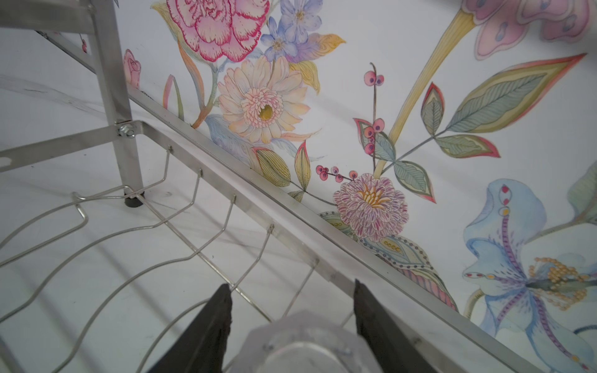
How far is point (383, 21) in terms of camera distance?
194 millimetres

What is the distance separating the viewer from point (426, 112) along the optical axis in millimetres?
207

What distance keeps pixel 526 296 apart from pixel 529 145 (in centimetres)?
16.5

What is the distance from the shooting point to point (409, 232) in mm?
261

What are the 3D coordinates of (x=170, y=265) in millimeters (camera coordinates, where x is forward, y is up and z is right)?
(175, -70, -100)

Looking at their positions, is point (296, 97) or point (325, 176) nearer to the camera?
point (296, 97)

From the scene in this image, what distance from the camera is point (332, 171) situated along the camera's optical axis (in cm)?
27.5

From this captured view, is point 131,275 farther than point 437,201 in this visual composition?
No

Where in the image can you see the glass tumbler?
[300,345]

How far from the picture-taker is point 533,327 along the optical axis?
0.775 feet

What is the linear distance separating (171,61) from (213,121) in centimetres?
10.7

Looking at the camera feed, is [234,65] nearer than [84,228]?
No

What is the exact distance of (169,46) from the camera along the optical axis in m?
0.314

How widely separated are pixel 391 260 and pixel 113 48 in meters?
0.341

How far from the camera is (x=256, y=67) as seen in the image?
10.52 inches

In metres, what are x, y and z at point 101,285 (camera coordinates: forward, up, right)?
(0.151, -0.074, -0.137)

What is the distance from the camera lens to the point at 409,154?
0.751ft

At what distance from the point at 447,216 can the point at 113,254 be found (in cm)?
32.7
